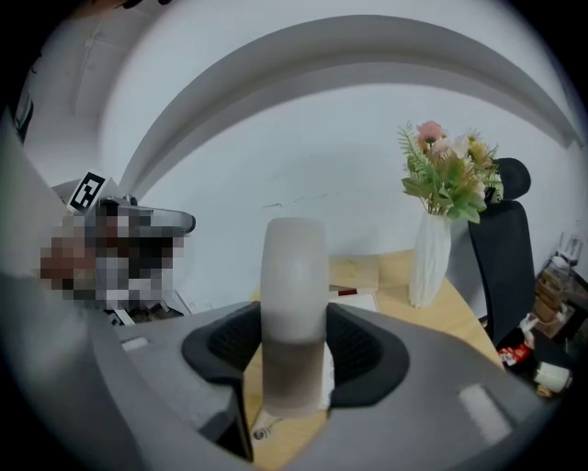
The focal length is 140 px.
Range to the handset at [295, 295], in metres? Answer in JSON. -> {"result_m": 0.095}
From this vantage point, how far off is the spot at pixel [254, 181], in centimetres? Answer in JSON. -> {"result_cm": 50.0}
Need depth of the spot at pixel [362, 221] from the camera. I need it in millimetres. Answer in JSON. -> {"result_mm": 451}
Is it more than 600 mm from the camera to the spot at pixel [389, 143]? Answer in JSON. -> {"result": false}
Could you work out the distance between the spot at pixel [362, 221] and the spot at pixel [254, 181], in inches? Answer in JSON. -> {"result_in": 16.6}
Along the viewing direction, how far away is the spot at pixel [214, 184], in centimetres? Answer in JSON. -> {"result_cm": 54.8}
